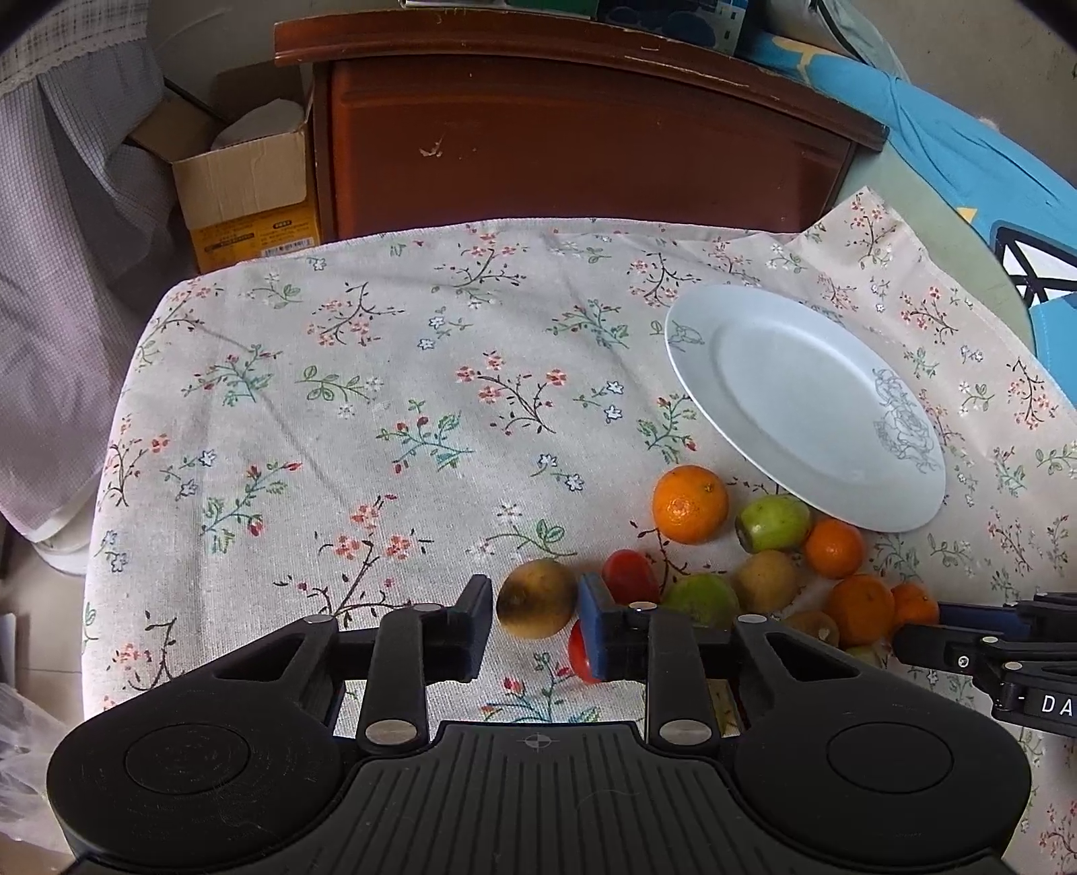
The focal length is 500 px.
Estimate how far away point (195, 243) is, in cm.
35.8
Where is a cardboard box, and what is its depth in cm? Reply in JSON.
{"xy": [246, 195], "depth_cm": 33.7}
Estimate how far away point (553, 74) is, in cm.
24.3
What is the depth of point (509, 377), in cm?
25.3
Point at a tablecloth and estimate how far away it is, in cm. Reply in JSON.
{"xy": [337, 404], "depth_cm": 22.6}
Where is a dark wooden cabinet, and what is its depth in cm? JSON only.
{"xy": [573, 135], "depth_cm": 28.7}
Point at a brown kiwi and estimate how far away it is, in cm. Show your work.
Position in the image: (537, 597)
Opposite edges: (535, 639), (538, 559)
Size in pixels = √((538 − 535)² + (639 − 559)²) = 80 px
True size ≈ 2.7 cm
Distance from the camera = focal length × true size / size in pixels = 500 × 2.7 / 80 = 16.9 cm
